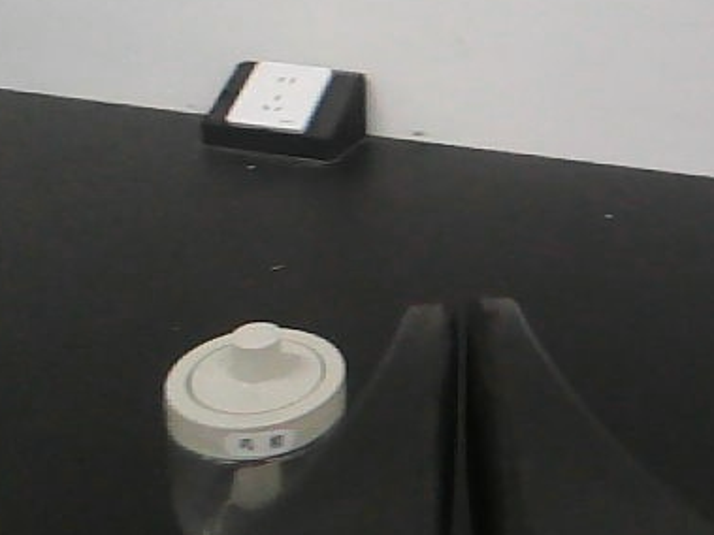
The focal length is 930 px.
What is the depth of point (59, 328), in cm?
62.7
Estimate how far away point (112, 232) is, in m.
0.762
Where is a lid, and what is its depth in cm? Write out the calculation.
Position in the image: (255, 392)
Edges: (164, 390), (343, 390)
Size in the image = 343 - 164 = 179 px
True size ≈ 8.0 cm
Distance from the camera = focal length * true size / size in the image = 930 * 8.0 / 179 = 41.6 cm
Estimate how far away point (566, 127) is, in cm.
93.0
